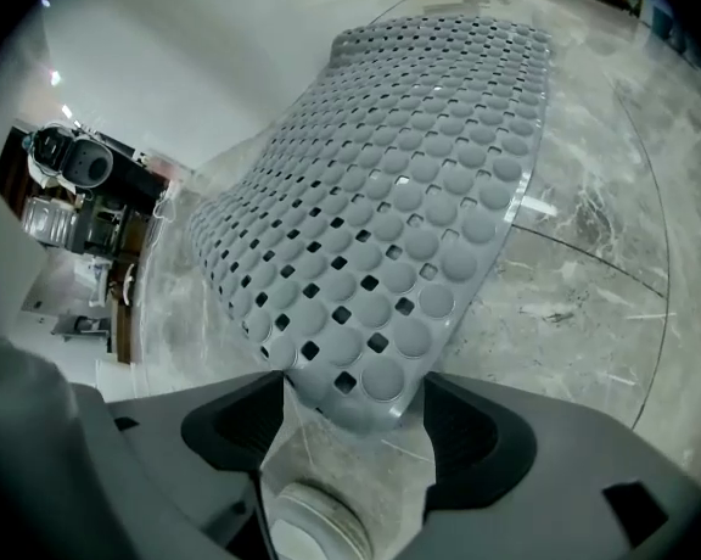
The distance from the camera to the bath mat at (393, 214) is 12.9 cm.
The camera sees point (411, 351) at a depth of 8.9 cm.
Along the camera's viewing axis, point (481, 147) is 10.9 cm out.
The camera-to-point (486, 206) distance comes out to 10.1 cm.
